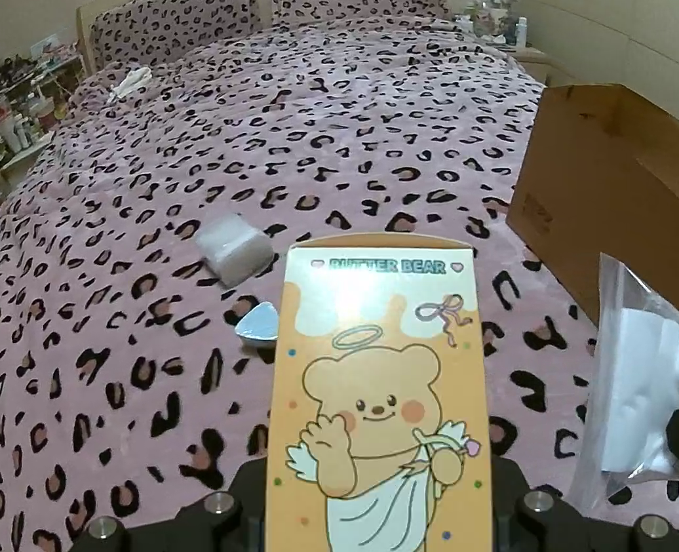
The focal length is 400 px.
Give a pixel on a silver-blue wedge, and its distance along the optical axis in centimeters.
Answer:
(259, 328), 34.2 centimeters

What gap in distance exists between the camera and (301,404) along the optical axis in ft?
0.250

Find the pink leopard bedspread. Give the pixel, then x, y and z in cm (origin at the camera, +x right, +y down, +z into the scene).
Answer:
[128, 341], at (-22.3, 6.3, 37.8)

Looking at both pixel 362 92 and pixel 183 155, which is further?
pixel 362 92

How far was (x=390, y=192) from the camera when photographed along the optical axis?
482 millimetres

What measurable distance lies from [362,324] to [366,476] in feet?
0.102

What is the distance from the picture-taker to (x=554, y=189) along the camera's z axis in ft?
1.068

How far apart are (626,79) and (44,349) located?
5.621 feet

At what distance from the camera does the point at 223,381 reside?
13.12 inches

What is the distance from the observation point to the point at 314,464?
0.070 metres

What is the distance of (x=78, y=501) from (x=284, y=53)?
1.211 metres

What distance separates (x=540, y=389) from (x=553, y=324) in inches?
2.73

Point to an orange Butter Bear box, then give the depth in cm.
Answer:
[377,407], 7.5 cm

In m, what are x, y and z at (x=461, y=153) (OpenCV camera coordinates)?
(0.170, -0.179, 0.541)

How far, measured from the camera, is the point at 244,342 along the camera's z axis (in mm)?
345

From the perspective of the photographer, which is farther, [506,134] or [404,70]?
[404,70]

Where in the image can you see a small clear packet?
(233, 250)

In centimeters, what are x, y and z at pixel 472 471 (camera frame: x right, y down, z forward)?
(2.5, 3.7, 6.7)

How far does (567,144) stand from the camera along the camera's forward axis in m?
0.289

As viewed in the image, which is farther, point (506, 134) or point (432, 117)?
point (432, 117)

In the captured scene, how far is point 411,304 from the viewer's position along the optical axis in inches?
3.36
